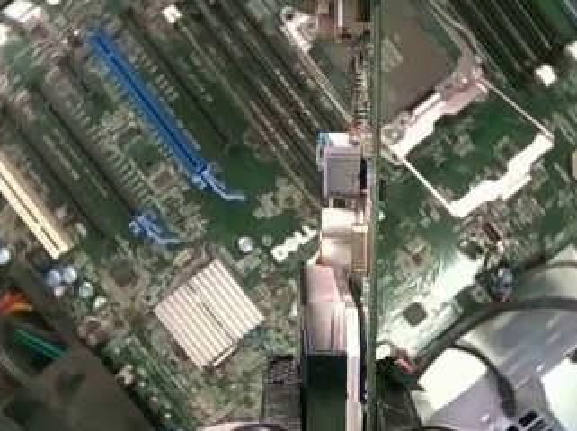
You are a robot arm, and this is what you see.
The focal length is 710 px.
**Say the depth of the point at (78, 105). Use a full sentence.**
The depth of the point at (78, 105) is 37.2cm.

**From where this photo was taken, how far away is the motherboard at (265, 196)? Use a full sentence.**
The motherboard at (265, 196) is at a depth of 37.8cm.

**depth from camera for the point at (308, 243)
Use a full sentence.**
Looking through the camera, the point at (308, 243) is about 38.1cm away.

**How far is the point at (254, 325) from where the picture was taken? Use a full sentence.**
The distance from the camera to the point at (254, 325) is 37.8cm.

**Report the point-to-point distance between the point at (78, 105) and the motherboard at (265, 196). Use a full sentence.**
Measured in 3D, the distance from the point at (78, 105) to the motherboard at (265, 196) is 11.0cm.

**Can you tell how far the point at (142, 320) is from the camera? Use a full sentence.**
The distance between the lens and the point at (142, 320) is 38.3cm.

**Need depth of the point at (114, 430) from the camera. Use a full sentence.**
The z-distance from the camera to the point at (114, 430) is 32.9cm.

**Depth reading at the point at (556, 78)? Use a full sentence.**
Seen from the camera, the point at (556, 78) lies at a depth of 37.1cm.

